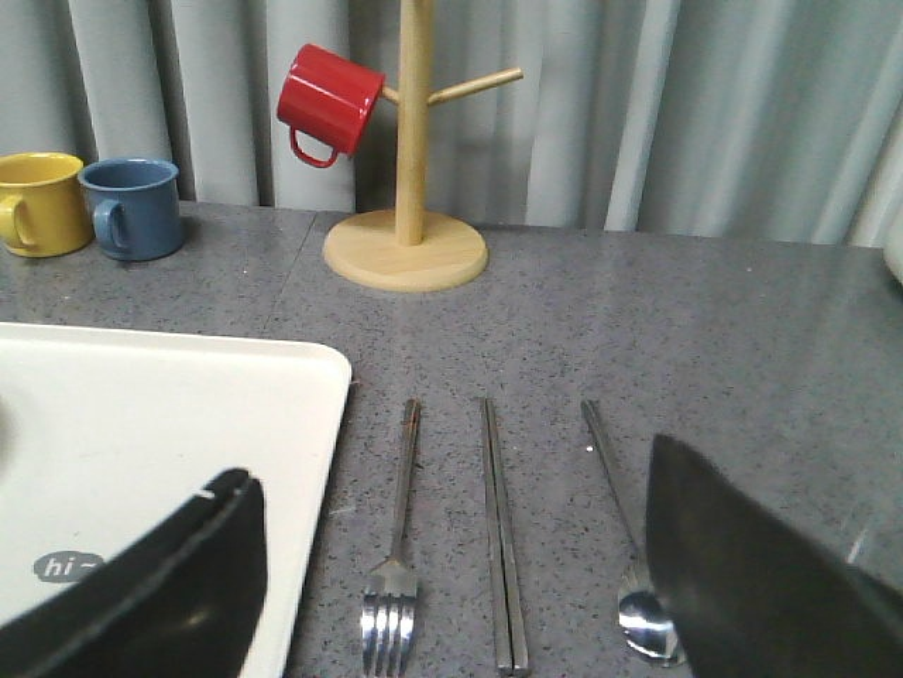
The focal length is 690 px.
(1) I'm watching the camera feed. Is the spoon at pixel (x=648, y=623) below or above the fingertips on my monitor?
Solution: Below
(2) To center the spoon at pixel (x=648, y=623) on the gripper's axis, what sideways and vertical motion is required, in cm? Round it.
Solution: Right: 9 centimetres, down: 17 centimetres
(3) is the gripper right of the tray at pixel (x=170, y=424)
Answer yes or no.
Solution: Yes
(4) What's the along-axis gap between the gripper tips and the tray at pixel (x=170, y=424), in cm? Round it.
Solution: Around 27 centimetres
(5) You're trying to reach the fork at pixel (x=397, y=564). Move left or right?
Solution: Left
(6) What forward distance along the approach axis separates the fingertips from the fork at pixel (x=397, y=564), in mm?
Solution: Around 182 millimetres
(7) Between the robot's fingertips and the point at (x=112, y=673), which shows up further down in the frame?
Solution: The point at (x=112, y=673)
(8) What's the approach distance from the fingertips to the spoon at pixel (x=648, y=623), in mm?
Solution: Around 159 millimetres
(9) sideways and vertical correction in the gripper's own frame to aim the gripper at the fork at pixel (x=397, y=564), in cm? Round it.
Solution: Left: 3 centimetres, down: 16 centimetres
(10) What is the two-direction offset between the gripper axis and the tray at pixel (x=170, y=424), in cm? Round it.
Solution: Left: 17 centimetres, down: 13 centimetres
